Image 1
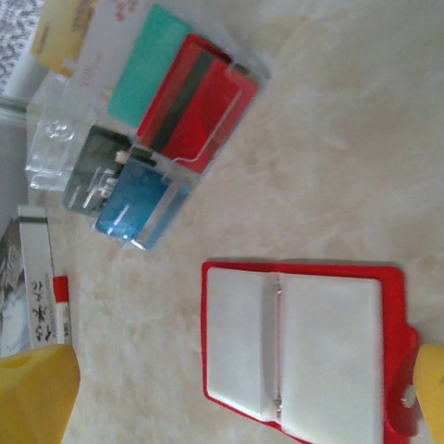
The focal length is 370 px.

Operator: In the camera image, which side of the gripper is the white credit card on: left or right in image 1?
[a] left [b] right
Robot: [a]
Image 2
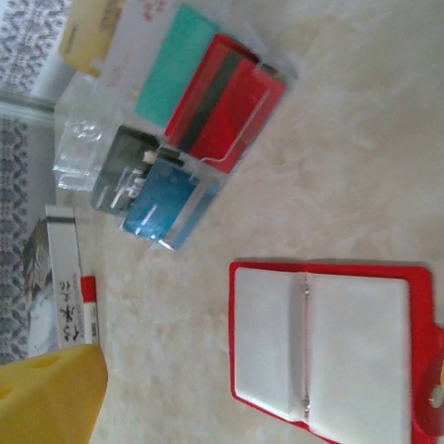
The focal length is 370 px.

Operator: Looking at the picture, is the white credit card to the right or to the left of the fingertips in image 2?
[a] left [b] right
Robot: [a]
